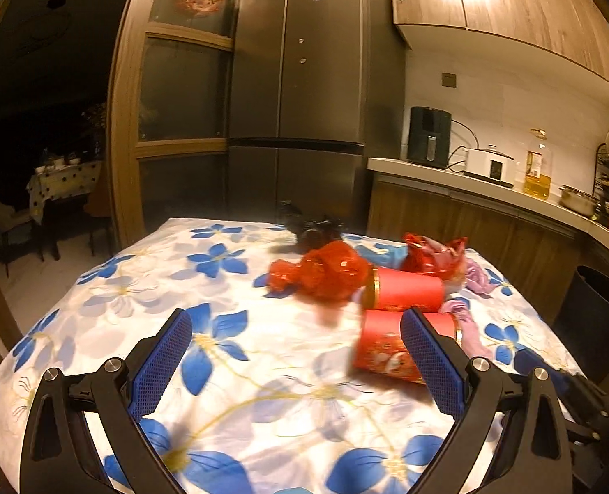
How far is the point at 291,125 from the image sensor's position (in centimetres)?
95.7

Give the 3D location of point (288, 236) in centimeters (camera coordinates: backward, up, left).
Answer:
(-49.4, 2.0, 3.1)

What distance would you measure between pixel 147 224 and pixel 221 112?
71.3 centimetres

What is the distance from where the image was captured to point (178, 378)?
0.542ft

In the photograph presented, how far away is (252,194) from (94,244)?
5.511 feet

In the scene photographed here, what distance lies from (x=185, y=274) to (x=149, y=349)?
26.1 centimetres

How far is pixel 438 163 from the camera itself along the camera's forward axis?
41.36 inches

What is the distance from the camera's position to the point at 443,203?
84.8 cm

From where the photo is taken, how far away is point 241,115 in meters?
1.090

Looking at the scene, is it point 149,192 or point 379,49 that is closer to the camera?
point 379,49

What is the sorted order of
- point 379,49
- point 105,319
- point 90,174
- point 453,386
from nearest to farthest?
1. point 453,386
2. point 105,319
3. point 379,49
4. point 90,174

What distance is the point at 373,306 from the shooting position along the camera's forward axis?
9.70 inches

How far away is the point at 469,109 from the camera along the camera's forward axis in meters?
1.043

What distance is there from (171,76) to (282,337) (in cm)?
125.2

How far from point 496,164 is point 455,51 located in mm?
779

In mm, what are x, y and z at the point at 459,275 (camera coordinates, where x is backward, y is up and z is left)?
(-280, -38, -198)

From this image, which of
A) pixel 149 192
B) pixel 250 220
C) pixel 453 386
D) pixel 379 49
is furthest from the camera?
pixel 250 220

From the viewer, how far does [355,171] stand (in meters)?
0.887

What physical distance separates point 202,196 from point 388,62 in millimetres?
1178

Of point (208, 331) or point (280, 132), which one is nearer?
point (208, 331)

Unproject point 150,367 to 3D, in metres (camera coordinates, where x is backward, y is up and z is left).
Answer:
(-0.067, -0.041, 0.051)

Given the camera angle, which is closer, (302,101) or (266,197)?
(302,101)

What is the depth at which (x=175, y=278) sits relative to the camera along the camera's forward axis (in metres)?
0.299
